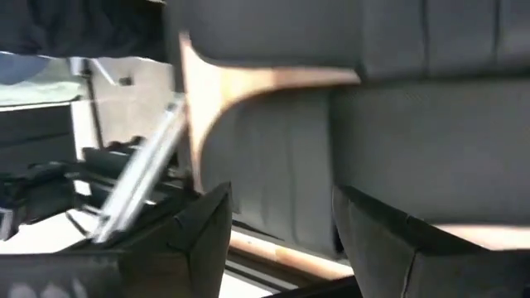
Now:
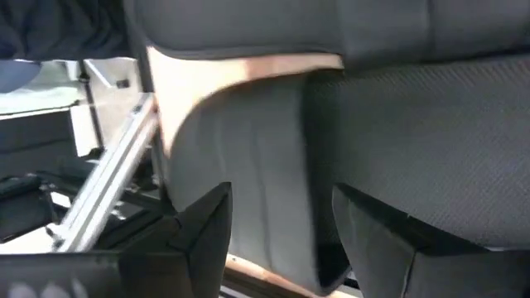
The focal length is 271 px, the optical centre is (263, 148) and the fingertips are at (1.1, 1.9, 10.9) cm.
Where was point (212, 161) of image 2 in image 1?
[247, 155]
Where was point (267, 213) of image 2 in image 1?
[294, 201]
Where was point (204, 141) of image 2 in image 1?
[241, 138]
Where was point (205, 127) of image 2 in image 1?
[242, 125]
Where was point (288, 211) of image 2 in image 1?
[313, 197]
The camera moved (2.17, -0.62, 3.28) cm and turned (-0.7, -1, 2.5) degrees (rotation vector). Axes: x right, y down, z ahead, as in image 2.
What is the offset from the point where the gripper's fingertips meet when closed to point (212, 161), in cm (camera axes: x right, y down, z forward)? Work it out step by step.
Match in image 1: (247, 155)
Lens distortion: small
Corrected for the turn = (247, 155) rotated by (0.7, 1, -2.5) degrees = (252, 152)
Parallax in x = 252 - 212 = 40 px
Pixels from centre = 252 - 263 = -11 px
Depth = (focal length * move right - pixels from centre * move ahead) / parallax = (271 * 2.17 - (-11) * 3.28) / 40 = (588.07 - (-36.08)) / 40 = 624.15 / 40 = 15.6 cm
Right of the camera = (x - centre x) * depth / focal length = (212 - 263) * 15.6 / 271 = -2.9 cm
Down from the camera = (y - centre y) * depth / focal length = (161 - 148) * 15.6 / 271 = 0.7 cm
From the fingertips = (right, down, depth) - fingertips = (-2.9, 0.7, 15.6) - (1.1, 1.9, 10.9) = (-4.0, -1.2, 4.7) cm
Would closing now pinch that exact spot? no
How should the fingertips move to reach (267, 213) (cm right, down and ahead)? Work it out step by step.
Match in image 1: (294, 201)
Lens distortion: small
Corrected for the turn = (294, 201) rotated by (0.7, 1, -2.5) degrees = (301, 196)
Parallax in x = 301 - 267 = 34 px
Pixels from centre = 301 - 263 = 38 px
Depth = (focal length * move right - pixels from centre * move ahead) / parallax = (271 * 2.17 - 38 * 3.28) / 34 = (588.07 - 124.64) / 34 = 463.43 / 34 = 13.6 cm
Right of the camera = (x - centre x) * depth / focal length = (267 - 263) * 13.6 / 271 = 0.2 cm
Down from the camera = (y - centre y) * depth / focal length = (213 - 148) * 13.6 / 271 = 3.3 cm
From the fingertips = (right, down, depth) - fingertips = (0.2, 3.3, 13.6) - (1.1, 1.9, 10.9) = (-0.9, 1.4, 2.7) cm
Would closing now pinch that exact spot? no
